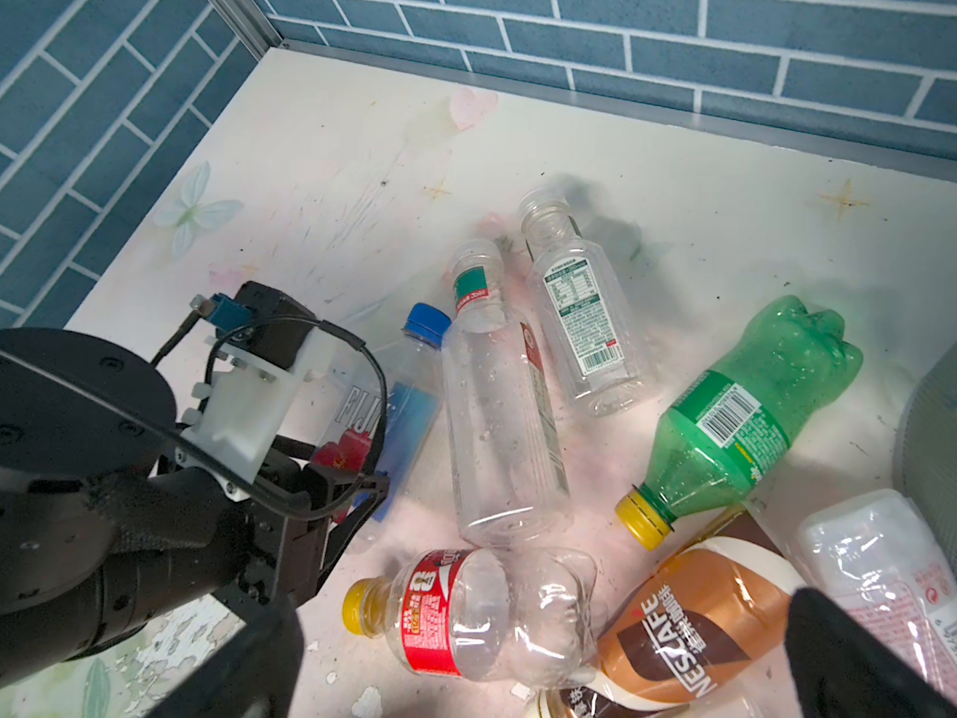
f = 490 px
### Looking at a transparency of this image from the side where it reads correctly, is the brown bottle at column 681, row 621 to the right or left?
Right.

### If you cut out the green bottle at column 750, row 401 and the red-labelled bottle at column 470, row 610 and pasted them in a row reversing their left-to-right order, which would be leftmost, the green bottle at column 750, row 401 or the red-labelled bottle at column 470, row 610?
The green bottle.

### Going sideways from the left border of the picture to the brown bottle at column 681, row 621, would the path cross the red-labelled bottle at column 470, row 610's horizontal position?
Yes.

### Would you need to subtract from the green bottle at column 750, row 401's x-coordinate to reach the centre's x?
Yes.

